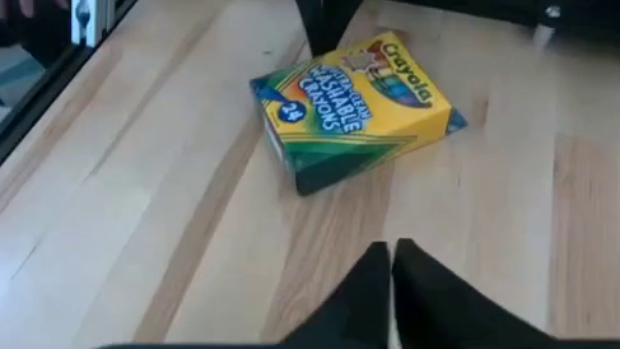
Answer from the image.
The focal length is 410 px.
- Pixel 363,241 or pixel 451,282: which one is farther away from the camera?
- Pixel 363,241
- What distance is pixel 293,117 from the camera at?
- Roughly 9.2 inches
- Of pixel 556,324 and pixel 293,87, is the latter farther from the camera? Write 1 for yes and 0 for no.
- 1
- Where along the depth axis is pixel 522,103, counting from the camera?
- Roughly 10.3 inches
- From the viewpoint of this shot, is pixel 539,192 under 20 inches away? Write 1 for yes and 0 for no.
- 1
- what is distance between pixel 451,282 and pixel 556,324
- Roughly 6.1 inches
